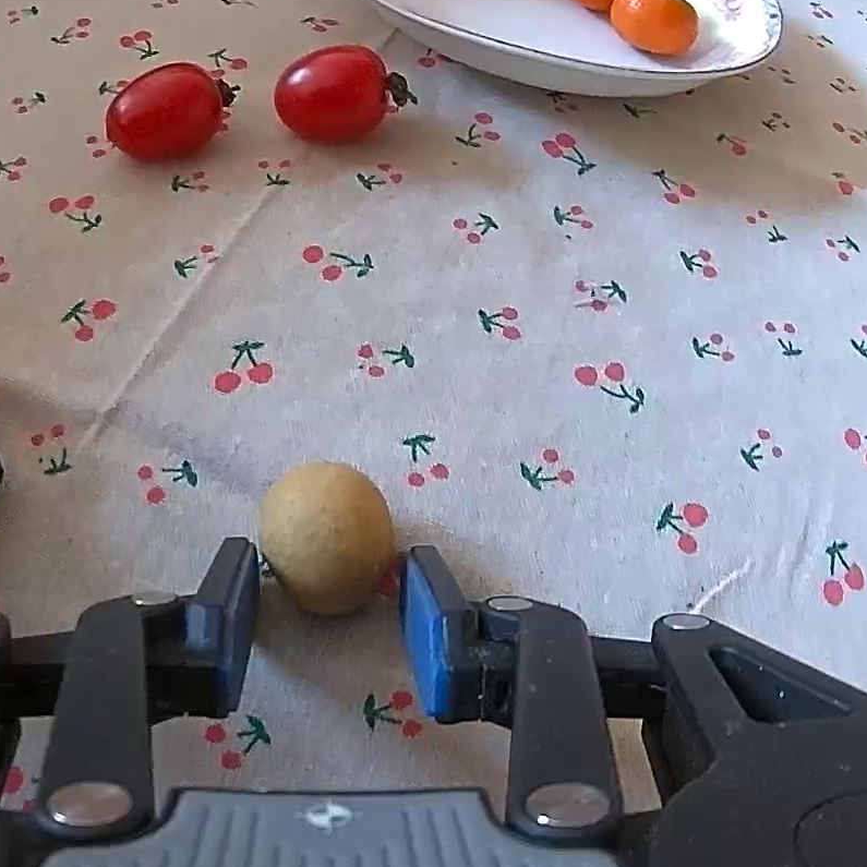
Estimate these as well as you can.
Input: If someone said the rounder tomato located at 334,92 is farther from the camera than the pale round fruit located at 328,540, would they be wrong or right?
Output: Right.
Input: With a depth crop keeping only points closer than some threshold, which of the rounder tomato located at 334,92 or the pale round fruit located at 328,540 could be kept while the other is removed?
Output: The pale round fruit.
Input: If the robot collected items in top-down order as shown in the photo, which of the pale round fruit located at 328,540 or the rounder tomato located at 334,92 would be collected earlier?
Output: The rounder tomato.
